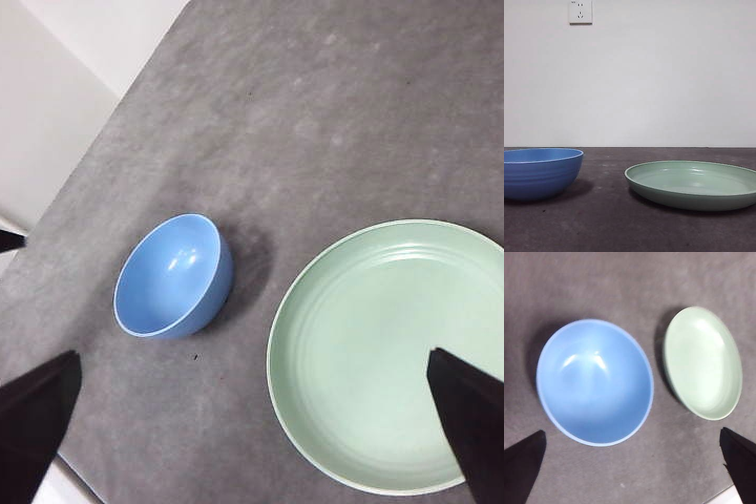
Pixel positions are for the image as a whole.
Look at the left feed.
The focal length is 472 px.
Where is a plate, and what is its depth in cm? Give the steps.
Pixel: (410, 351)
Edges: (305, 457), (503, 249)
Apparent span = sqrt((503 - 305)^2 + (457 - 249)^2) = 287 px
Actual span: about 19.7 cm
Distance from the camera = focal length * actual span / apparent span = 472 * 19.7 / 287 = 32.4 cm
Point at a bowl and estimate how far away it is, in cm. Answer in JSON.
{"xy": [174, 274], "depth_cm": 52.7}
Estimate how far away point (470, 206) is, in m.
0.383
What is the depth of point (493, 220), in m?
0.367
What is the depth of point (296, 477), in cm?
35.2
